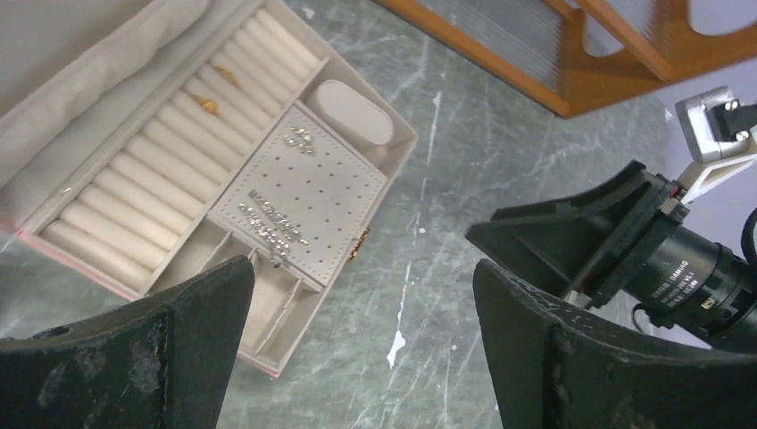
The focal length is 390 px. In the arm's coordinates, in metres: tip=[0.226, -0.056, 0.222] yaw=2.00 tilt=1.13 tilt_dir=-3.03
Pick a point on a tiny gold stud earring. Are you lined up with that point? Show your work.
Tiny gold stud earring: pixel (224, 71)
Going straight down, the gripper lands at: (233, 266)
Error right in the image ≈ -0.031 m
Error up in the image ≈ 0.137 m
Image right, in the arm's axes = (cos(yaw), sin(yaw)) = (cos(2.00), sin(2.00)) = (-0.416, 0.909)
Image up, in the arm's axes = (-sin(yaw), cos(yaw)) = (-0.909, -0.416)
Move = error right * image right + error up * image up = -0.031 * (-0.416, 0.909) + 0.137 * (-0.909, -0.416) = (-0.112, -0.085) m
Target = tip + move = (0.226, -0.056) + (-0.112, -0.085) = (0.114, -0.141) m
Distance to move = sqrt((-0.112)^2 + (-0.085)^2) = 0.141 m
Lined up (within 0.02 m)? 0.141 >= 0.02, so no
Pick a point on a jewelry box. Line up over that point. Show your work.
Jewelry box: pixel (235, 156)
Going straight down, the gripper lands at: (233, 266)
Error right in the image ≈ -0.019 m
Error up in the image ≈ 0.076 m
Image right, in the arm's axes = (cos(yaw), sin(yaw)) = (cos(2.00), sin(2.00)) = (-0.416, 0.909)
Image up, in the arm's axes = (-sin(yaw), cos(yaw)) = (-0.909, -0.416)
Move = error right * image right + error up * image up = -0.019 * (-0.416, 0.909) + 0.076 * (-0.909, -0.416) = (-0.061, -0.049) m
Target = tip + move = (0.226, -0.056) + (-0.061, -0.049) = (0.165, -0.105) m
Distance to move = sqrt((-0.061)^2 + (-0.049)^2) = 0.078 m
Lined up to begin with (within 0.02 m)? 0.078 >= 0.02, so no
